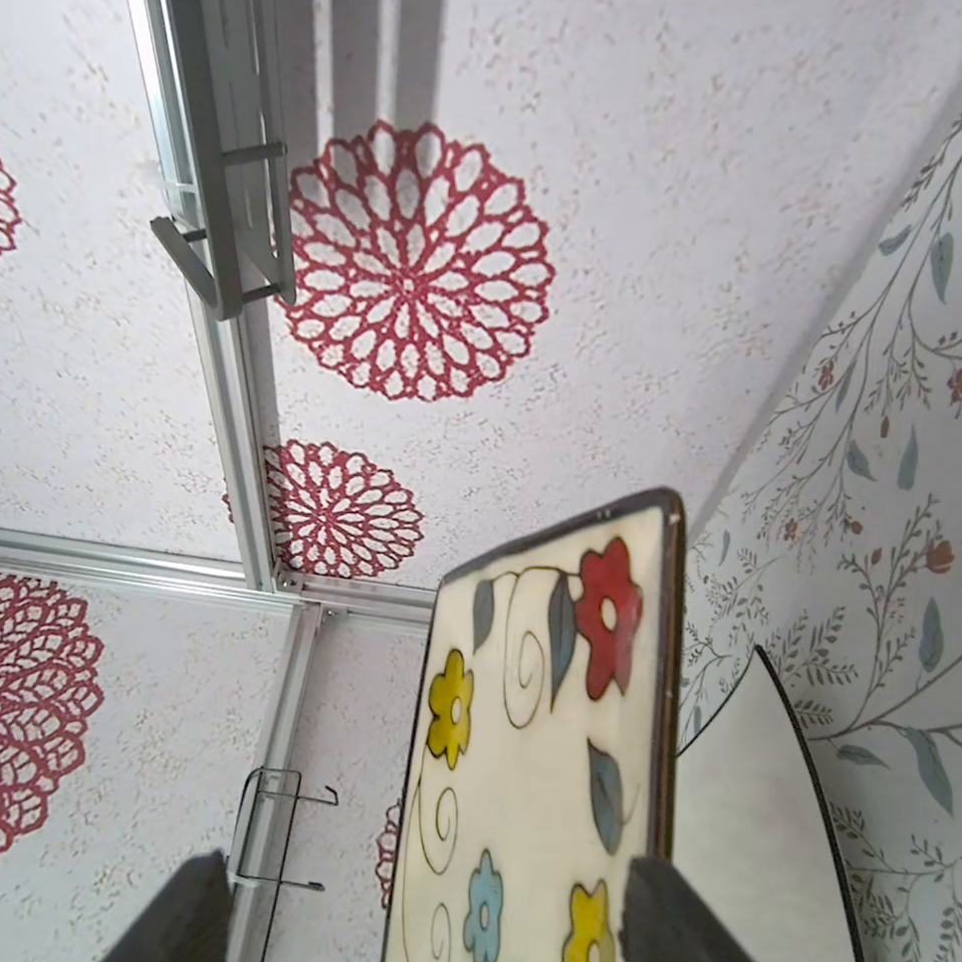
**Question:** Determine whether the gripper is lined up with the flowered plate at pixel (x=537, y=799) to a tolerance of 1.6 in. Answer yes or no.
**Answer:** no

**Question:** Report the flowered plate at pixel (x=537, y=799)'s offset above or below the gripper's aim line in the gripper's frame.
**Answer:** 8.3 cm down

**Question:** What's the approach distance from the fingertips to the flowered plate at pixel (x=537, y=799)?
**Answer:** around 9.0 cm

